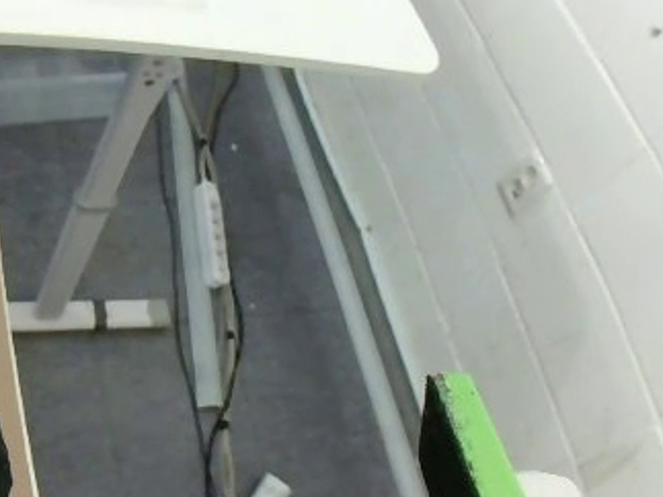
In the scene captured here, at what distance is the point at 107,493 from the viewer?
140.8cm

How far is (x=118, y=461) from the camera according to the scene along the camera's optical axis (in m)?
1.453

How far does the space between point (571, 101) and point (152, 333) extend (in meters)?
1.025

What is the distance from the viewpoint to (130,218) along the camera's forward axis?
176.6 cm

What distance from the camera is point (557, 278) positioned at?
49.42 inches

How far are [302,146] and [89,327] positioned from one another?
32.58 inches

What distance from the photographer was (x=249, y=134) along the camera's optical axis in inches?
82.75

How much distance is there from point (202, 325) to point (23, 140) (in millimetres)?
602

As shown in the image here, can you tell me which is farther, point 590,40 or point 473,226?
point 473,226

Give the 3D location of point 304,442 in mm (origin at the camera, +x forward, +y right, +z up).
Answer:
(1662, -55, -442)

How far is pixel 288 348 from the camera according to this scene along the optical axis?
1.782 m

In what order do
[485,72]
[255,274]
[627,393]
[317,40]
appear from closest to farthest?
[317,40] < [627,393] < [485,72] < [255,274]

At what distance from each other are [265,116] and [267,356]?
0.775 metres

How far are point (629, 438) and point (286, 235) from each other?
109.7cm

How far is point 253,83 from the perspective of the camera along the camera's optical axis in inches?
88.12

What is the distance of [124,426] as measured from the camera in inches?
59.12

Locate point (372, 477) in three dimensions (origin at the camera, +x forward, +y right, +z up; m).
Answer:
(1.691, 0.104, -0.534)

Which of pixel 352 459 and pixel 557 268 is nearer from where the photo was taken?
pixel 557 268

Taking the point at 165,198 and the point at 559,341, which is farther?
the point at 165,198

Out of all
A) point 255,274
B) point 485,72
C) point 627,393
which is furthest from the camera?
point 255,274

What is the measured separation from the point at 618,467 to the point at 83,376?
107.5cm

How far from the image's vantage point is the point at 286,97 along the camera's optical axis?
7.078 feet

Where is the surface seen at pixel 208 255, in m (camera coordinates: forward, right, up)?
(1.736, -0.288, -0.017)
